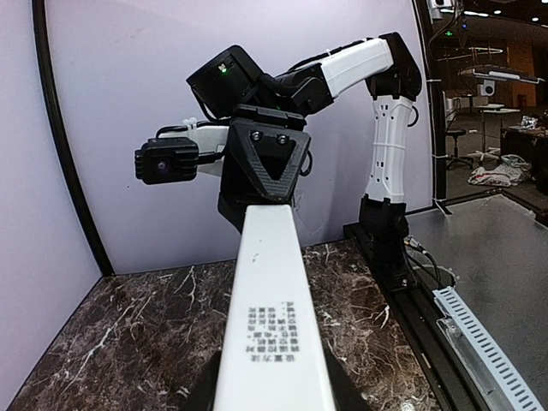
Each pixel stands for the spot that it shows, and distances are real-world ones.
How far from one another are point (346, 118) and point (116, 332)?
2.365ft

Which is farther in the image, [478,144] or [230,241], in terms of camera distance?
[478,144]

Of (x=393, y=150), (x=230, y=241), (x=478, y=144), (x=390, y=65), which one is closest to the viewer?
(x=390, y=65)

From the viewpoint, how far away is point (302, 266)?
118mm

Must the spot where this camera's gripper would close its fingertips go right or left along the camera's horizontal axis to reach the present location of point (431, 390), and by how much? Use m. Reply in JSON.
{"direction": "right", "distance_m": 0.211}

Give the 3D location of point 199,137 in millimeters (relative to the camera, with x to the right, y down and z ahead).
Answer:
(-60, -62, 252)

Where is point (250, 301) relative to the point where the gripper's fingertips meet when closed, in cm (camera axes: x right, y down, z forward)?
(-0.8, -2.2, 0.4)

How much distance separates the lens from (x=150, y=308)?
583 mm

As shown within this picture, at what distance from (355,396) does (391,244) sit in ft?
1.662

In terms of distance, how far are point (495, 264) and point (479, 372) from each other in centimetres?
28.0

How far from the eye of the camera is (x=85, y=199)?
2.490 feet

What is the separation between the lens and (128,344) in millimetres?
478

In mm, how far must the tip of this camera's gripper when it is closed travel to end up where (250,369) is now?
28

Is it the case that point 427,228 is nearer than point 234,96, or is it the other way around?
point 234,96

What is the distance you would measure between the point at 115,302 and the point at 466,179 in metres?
3.402

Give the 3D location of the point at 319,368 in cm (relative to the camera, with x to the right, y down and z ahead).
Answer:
(1.4, 4.2, 6.8)

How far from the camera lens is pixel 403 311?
0.436m

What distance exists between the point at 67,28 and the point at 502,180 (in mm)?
3659

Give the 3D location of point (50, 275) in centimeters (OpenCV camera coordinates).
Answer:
(-53.6, 16.9, 57.9)

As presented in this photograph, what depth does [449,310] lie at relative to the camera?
1.321ft

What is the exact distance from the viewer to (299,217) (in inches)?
30.61

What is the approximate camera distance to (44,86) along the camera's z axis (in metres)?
0.611

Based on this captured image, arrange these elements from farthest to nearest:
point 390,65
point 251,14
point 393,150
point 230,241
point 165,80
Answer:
point 230,241, point 165,80, point 251,14, point 393,150, point 390,65

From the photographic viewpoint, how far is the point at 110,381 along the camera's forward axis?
39.0cm

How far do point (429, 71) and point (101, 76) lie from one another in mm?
855

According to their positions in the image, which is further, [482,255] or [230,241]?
[230,241]

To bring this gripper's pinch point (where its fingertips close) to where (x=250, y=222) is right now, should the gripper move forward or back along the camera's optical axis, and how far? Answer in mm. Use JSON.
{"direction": "forward", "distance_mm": 71}
